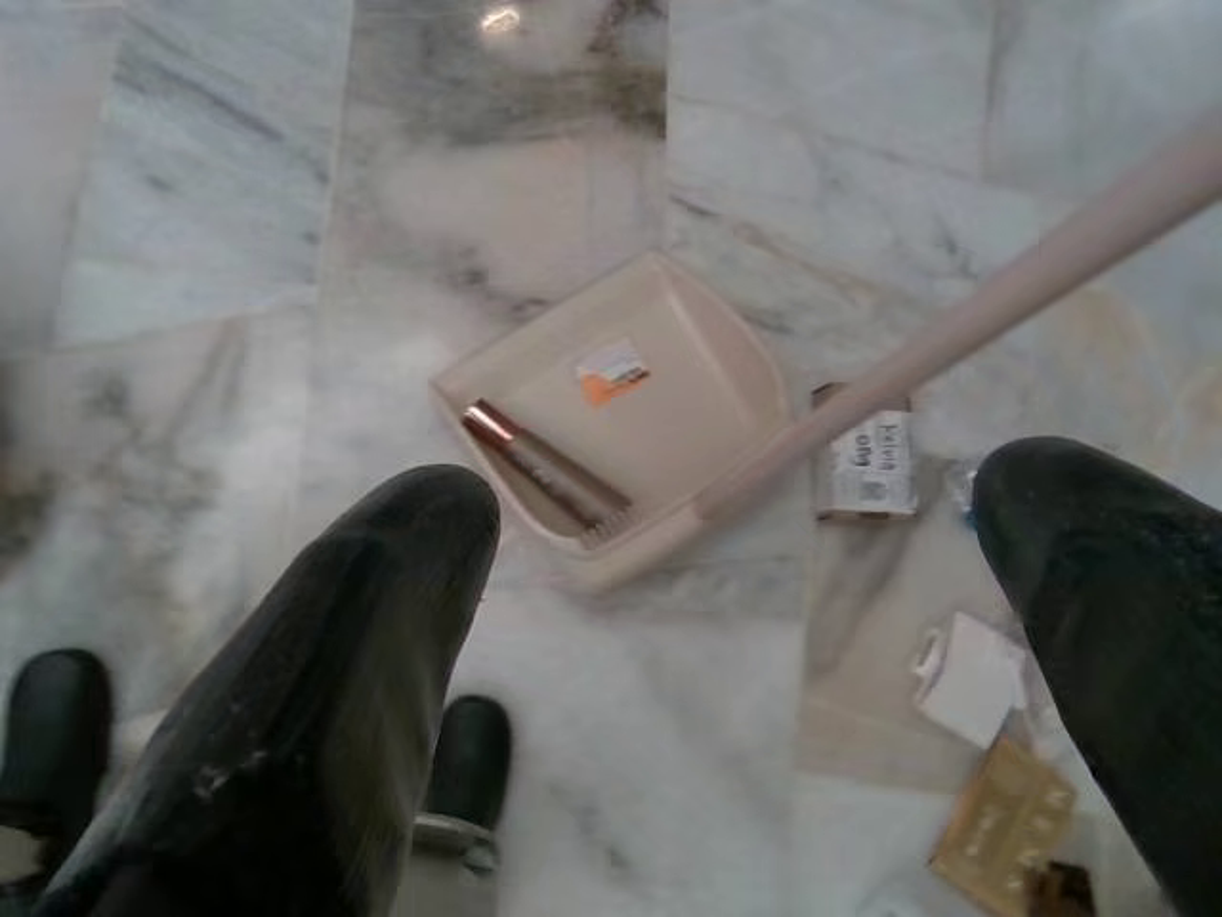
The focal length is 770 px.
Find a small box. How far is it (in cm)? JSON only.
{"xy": [862, 461], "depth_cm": 73.5}
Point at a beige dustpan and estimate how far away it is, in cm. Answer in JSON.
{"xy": [631, 411], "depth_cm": 73.7}
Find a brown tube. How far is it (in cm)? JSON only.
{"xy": [545, 465], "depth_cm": 68.6}
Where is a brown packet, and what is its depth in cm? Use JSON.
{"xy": [1005, 826], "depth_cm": 73.4}
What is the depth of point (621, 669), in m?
0.704
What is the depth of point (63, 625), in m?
0.636
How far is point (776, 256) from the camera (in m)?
0.802
